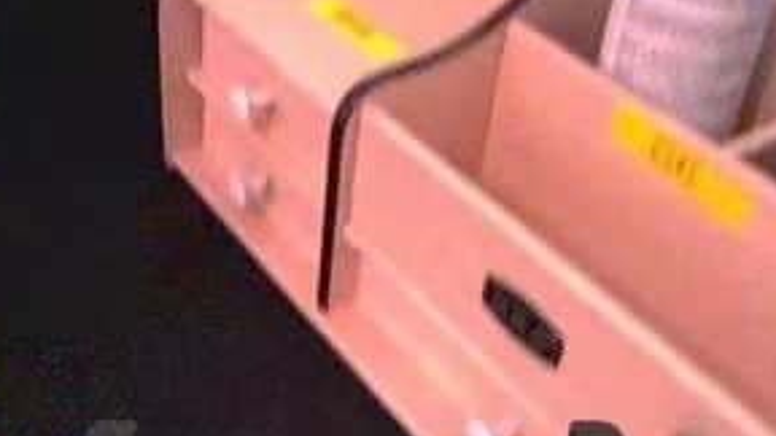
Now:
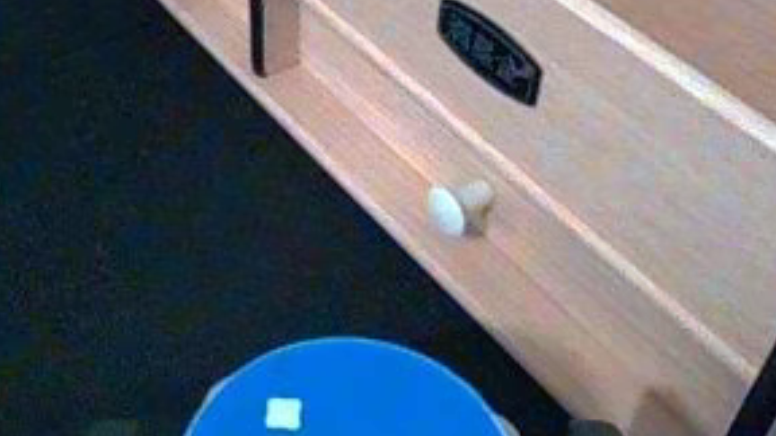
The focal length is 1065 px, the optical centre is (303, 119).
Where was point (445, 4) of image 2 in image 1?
[490, 277]
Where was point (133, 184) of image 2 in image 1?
[214, 397]
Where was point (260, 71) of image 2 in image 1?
[323, 305]
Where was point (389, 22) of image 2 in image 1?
[441, 284]
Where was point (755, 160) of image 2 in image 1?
[723, 429]
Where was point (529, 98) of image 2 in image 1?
[553, 360]
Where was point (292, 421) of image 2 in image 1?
out of view
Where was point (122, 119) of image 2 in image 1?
[205, 339]
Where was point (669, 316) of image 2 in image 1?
out of view
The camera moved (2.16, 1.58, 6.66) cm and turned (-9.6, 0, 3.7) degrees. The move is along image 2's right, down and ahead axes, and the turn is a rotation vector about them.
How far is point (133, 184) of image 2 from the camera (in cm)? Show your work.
Match in image 1: (214, 397)
Lens distortion: small
Without the rotation = (214, 397) rotated by (9.6, 0, -3.7) degrees = (229, 218)
Parallax in x = 229 - 133 = 96 px
Pixels from centre = 229 - 303 = -74 px
Depth = (focal length × move right - pixels from centre × move ahead) / parallax = (1065 × 2.16 - (-74) × 6.66) / 96 = (2300.4 - (-492.84)) / 96 = 2793.24 / 96 = 29.1 cm
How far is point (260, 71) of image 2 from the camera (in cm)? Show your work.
Match in image 1: (323, 305)
Lens distortion: small
Without the rotation = (323, 305) rotated by (9.6, 0, -3.7) degrees = (329, 123)
Parallax in x = 329 - 260 = 69 px
Pixels from centre = 329 - 303 = 26 px
Depth = (focal length × move right - pixels from centre × move ahead) / parallax = (1065 × 2.16 - 26 × 6.66) / 69 = (2300.4 - 173.16) / 69 = 2127.24 / 69 = 30.8 cm
